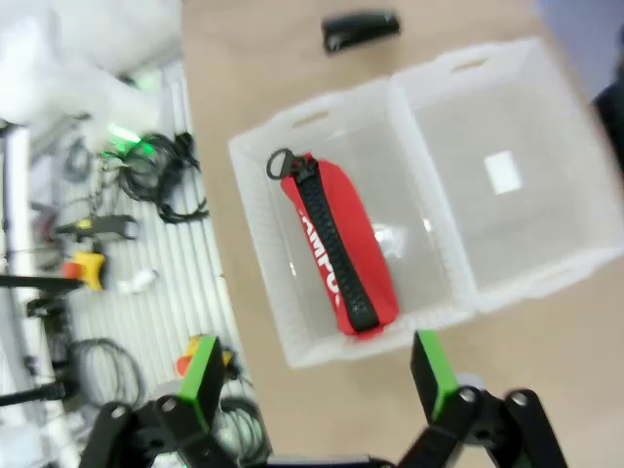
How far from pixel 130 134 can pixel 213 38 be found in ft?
0.92

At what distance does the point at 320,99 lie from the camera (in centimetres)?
40.2

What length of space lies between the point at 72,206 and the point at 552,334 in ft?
3.33

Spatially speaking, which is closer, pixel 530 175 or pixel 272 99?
pixel 530 175

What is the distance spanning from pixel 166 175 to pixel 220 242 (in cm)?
27.9

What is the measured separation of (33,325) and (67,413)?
0.24 m

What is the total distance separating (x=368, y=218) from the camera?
1.380 ft

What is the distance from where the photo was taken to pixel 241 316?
1.579 ft

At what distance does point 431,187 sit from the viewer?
1.182 ft

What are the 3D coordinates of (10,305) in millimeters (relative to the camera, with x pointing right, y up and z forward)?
(-850, -185, 716)

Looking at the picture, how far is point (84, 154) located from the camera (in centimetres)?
75.8

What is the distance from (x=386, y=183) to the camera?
17.46 inches

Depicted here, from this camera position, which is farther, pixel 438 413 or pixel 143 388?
pixel 143 388

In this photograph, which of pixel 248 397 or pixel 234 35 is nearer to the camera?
pixel 234 35

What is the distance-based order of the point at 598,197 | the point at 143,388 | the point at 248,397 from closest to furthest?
1. the point at 598,197
2. the point at 248,397
3. the point at 143,388

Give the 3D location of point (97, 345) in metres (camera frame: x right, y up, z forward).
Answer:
(-0.517, -0.254, 0.710)

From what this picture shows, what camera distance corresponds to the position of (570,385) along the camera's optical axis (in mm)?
349

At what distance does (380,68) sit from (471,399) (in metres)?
0.48

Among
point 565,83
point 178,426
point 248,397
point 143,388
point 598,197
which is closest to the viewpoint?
point 178,426

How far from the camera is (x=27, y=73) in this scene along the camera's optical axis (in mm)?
366

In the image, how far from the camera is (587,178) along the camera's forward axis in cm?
33.8

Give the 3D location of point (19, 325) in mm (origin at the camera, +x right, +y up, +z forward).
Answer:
(-807, -235, 711)

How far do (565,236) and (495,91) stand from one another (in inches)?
8.54
